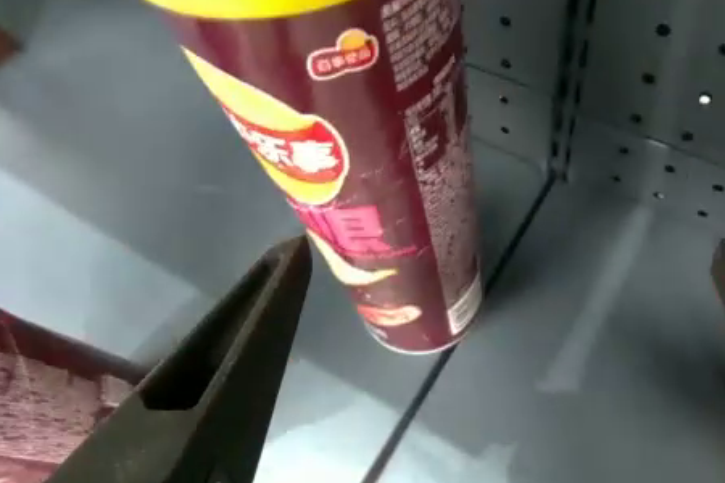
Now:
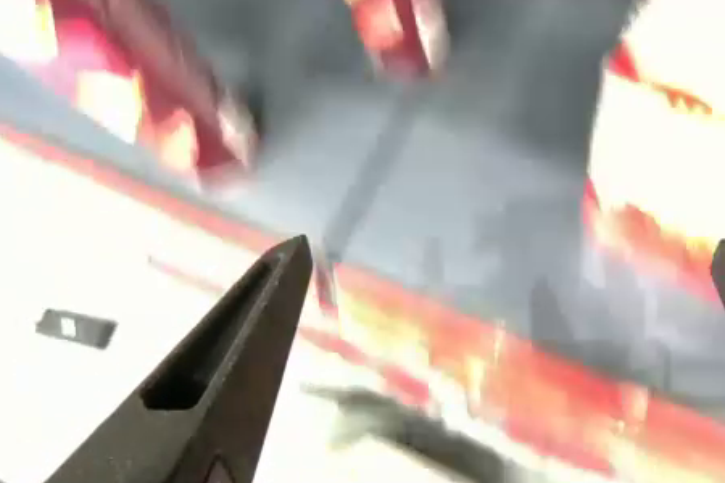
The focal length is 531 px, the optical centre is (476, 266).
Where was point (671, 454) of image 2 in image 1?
out of view
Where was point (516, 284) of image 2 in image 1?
out of view
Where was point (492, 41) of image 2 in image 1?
[552, 349]
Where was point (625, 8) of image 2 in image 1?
out of view
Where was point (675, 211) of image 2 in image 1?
out of view
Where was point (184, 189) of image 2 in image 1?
out of view
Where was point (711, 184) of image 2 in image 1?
out of view
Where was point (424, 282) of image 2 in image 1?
out of view
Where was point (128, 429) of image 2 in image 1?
on the gripper
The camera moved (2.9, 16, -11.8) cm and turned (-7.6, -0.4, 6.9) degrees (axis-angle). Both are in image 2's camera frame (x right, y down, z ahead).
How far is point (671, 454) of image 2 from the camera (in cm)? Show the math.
In image 1: out of view, so can't triangulate
Depth ≈ 28.6 cm
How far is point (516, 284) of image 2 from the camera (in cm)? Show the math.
In image 1: out of view, so can't triangulate
Depth ≈ 31.1 cm
